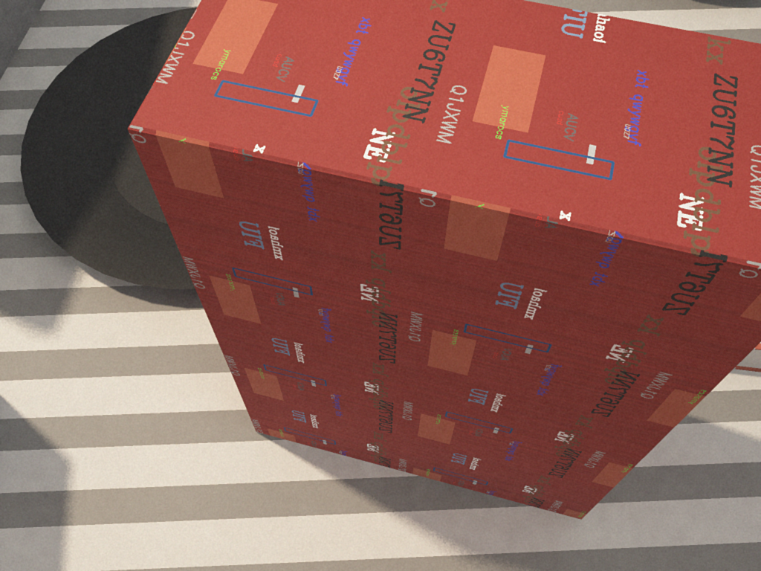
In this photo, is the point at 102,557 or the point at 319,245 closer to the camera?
the point at 319,245

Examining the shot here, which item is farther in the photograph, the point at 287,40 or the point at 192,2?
the point at 192,2

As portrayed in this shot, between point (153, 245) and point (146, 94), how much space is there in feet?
0.37

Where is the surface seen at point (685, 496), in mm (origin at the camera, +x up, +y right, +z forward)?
(-93, 135, 336)

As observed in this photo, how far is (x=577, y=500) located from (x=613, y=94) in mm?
190

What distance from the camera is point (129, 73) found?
449mm

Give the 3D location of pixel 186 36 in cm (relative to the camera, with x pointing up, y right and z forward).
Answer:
(6.0, -4.7, 18.4)

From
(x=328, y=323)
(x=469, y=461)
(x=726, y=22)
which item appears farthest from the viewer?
(x=726, y=22)

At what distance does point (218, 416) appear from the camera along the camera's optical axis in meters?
0.35

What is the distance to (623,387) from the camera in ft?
0.70

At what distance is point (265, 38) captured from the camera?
0.18 metres

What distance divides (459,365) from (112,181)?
265 mm

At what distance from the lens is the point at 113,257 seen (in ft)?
1.25

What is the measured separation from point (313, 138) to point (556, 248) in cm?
5.8

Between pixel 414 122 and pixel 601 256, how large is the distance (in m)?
0.05

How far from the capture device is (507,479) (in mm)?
310

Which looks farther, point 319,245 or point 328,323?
point 328,323

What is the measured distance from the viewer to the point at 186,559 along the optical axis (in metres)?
0.32

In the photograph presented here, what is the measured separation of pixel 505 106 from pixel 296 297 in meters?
0.08

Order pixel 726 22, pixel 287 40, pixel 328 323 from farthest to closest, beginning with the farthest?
pixel 726 22
pixel 328 323
pixel 287 40

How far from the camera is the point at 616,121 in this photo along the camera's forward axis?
0.17 m

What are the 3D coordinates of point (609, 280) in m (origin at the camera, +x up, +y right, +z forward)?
(0.001, 0.051, 0.170)

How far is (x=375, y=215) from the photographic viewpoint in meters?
0.17
